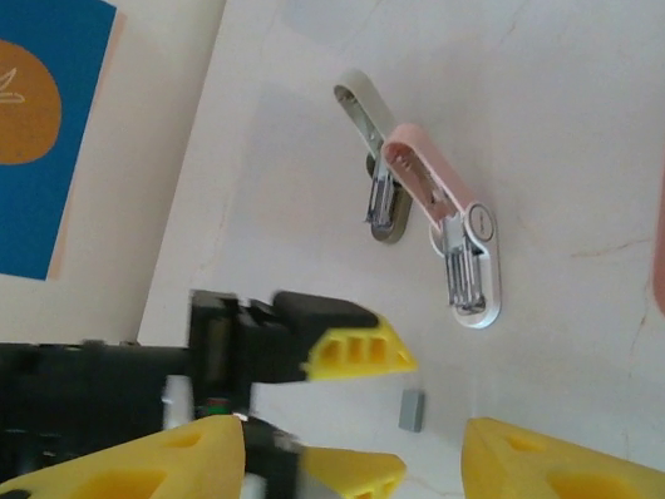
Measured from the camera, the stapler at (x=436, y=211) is 10 in away.
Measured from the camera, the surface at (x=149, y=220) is 31 in away.
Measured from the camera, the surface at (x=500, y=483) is 3 in away.
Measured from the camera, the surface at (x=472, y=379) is 10 in away.
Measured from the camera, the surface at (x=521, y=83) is 11 in away.
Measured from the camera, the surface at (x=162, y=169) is 31 in away.
